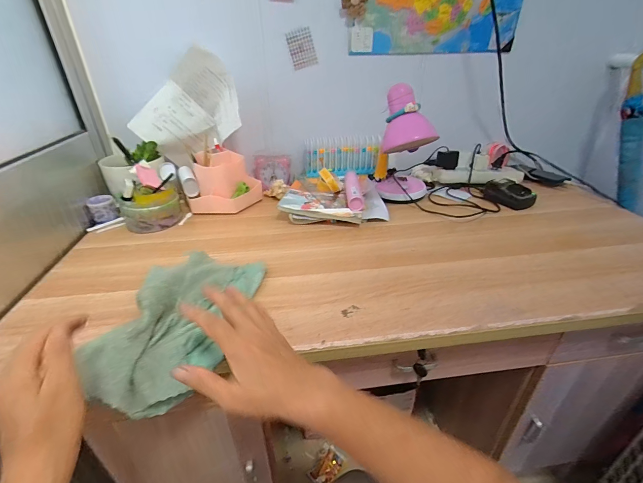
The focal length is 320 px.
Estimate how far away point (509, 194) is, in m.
0.76
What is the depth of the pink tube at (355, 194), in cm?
76.1
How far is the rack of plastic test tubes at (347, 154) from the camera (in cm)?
86.2
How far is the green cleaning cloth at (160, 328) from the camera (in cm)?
45.4
